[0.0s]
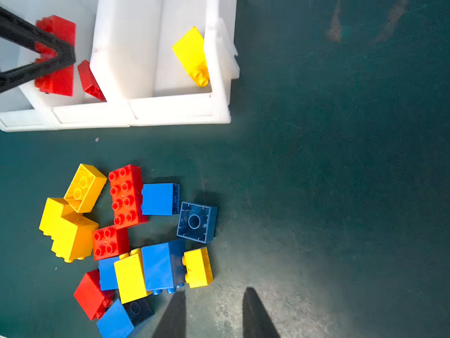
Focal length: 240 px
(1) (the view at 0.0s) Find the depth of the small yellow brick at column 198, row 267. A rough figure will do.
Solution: It's about 23 centimeters away.
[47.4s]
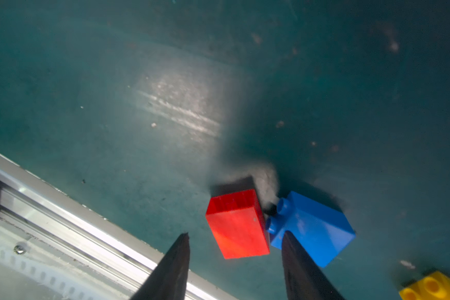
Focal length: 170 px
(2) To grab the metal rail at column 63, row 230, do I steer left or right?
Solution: I'd say left.
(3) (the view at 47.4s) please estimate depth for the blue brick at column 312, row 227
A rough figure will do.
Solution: 10 centimeters or so.
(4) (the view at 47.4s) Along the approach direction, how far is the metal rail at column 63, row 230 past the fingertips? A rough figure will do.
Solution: I'd say 5 centimeters.
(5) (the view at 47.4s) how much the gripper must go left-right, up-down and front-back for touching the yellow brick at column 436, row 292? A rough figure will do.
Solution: 14 centimeters to the right, 5 centimeters down and 0 centimeters back to reach the yellow brick at column 436, row 292.
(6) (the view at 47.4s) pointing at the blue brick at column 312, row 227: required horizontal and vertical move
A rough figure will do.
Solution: 5 centimeters to the right and 0 centimeters up.
